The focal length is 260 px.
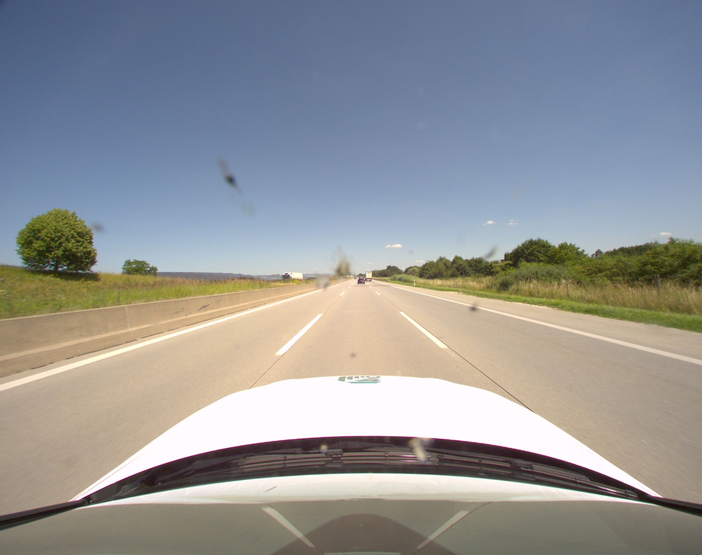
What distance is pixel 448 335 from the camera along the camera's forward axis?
22.3 feet

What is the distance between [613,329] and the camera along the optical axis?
7.21 m

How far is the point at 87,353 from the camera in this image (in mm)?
5579

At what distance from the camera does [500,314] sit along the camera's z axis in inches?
410

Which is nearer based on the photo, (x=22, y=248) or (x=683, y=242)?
(x=683, y=242)

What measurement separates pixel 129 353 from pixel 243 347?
7.75ft

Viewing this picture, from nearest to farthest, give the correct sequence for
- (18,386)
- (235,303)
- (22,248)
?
1. (18,386)
2. (235,303)
3. (22,248)

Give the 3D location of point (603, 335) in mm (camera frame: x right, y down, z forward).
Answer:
(6126, 1460, 6501)

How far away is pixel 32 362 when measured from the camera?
4.70 meters

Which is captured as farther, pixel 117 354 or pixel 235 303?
pixel 235 303

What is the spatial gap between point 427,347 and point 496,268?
6896cm

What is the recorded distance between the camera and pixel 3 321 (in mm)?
4466

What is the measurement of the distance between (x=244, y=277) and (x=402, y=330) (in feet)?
36.5

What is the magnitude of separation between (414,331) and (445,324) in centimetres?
156

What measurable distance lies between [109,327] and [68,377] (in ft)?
8.05

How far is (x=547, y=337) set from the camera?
6.40 m

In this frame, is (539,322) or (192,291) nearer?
(539,322)

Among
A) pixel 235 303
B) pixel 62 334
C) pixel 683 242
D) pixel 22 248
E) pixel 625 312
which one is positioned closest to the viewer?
pixel 62 334

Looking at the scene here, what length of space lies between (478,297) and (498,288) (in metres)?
8.13

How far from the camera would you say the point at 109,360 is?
5101 millimetres

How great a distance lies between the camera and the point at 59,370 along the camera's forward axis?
457cm

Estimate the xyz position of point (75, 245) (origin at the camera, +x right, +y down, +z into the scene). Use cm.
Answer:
(-3239, -343, 3034)

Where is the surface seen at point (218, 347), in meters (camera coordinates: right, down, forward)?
(-3.13, 1.61, 5.99)
